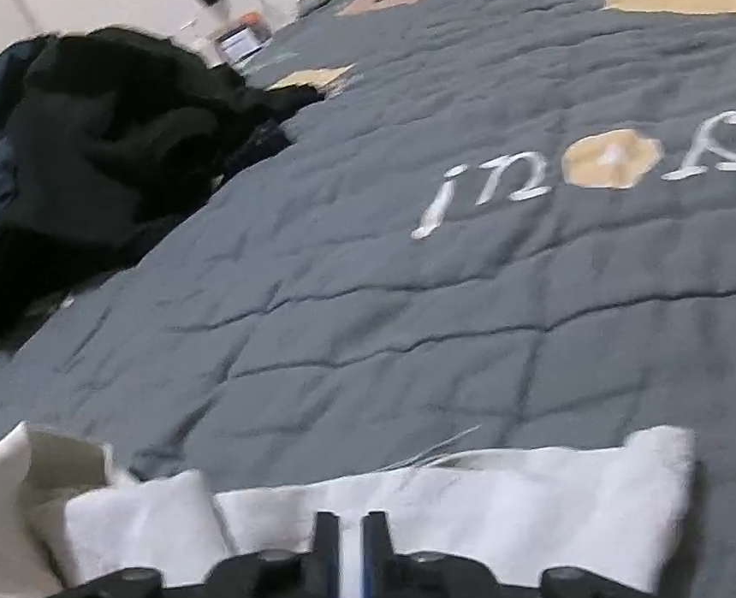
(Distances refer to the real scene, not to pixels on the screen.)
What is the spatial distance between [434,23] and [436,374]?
67.5 cm

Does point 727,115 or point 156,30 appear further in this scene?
point 156,30

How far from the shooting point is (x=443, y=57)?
0.657m

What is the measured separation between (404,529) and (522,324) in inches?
4.49

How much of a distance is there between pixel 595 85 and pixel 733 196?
0.198m

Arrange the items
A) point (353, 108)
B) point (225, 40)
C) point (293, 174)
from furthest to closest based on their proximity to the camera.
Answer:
point (225, 40) > point (353, 108) > point (293, 174)

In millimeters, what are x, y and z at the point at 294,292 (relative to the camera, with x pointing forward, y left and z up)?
(374, 43, 4)

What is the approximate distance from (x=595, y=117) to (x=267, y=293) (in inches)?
9.48

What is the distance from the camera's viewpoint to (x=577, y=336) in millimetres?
252

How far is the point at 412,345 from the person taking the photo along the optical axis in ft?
0.962

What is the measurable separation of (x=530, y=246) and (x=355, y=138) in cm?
26.9

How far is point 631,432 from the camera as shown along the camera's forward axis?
0.671 ft

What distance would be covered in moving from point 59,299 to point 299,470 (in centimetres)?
43.9

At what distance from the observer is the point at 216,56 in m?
1.796

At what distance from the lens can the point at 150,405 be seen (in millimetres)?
345

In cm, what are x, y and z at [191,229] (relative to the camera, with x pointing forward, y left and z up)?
(53.5, 15.2, 6.2)

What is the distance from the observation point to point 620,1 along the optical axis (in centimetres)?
60.1

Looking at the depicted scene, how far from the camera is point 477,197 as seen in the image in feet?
1.198

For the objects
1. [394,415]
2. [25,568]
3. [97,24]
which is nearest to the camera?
[25,568]

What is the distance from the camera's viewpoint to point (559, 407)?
228 millimetres

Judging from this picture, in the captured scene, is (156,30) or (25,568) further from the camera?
(156,30)

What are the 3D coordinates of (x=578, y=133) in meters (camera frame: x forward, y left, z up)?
(0.381, -0.132, 0.108)

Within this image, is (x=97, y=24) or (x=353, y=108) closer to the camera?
(x=353, y=108)
